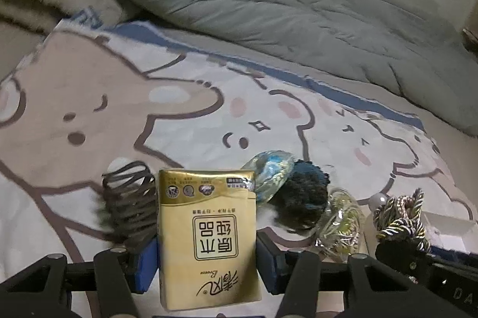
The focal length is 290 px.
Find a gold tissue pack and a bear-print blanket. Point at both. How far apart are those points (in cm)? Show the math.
Gold tissue pack: pixel (207, 210), depth ≈ 13.4 cm
Bear-print blanket: pixel (7, 194), depth ≈ 27.4 cm
Offset across the image ≈ 23.0 cm
Depth offset = 27.4 - 13.4 = 14.0 cm
Distance = √(offset across the image² + depth offset²) = √(23.0² + 14.0²) = 26.9 cm
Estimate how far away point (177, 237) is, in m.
0.130
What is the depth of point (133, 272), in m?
0.100
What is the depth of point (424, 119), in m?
0.747
